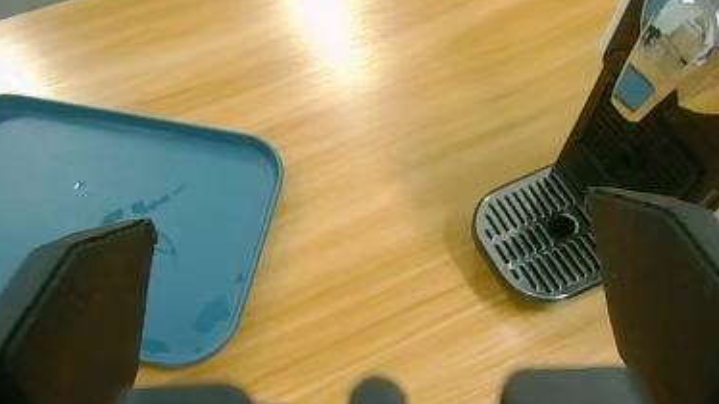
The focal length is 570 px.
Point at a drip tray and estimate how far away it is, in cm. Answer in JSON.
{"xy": [531, 226], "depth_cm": 35.4}
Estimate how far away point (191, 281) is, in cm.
36.1
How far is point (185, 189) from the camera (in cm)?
39.1
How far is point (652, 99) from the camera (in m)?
0.237
